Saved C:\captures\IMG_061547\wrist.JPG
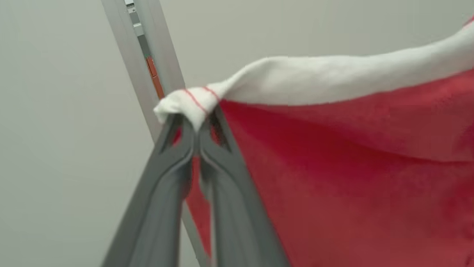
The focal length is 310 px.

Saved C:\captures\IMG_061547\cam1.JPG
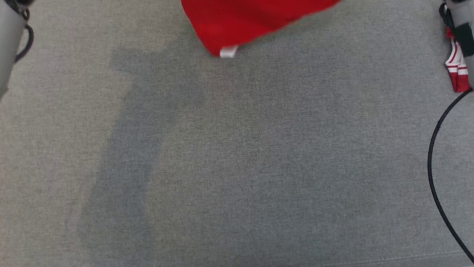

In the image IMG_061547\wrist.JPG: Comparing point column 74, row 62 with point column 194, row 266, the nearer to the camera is point column 74, row 62.
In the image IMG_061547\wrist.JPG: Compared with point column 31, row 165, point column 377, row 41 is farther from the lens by twenty-six centimetres.
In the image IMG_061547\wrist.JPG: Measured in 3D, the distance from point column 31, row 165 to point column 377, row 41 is sixty-seven centimetres.
